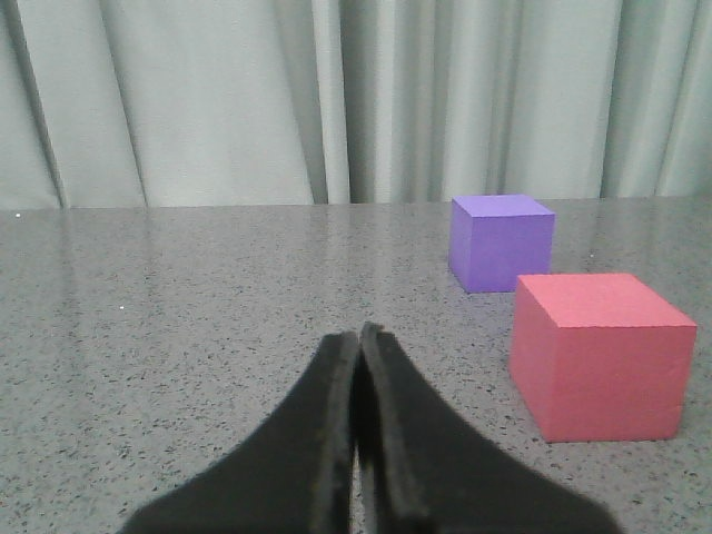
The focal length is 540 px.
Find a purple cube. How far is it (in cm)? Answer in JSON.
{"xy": [501, 233], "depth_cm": 39.2}
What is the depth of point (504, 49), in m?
0.637
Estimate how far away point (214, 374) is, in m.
0.306
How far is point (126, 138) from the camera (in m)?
0.624
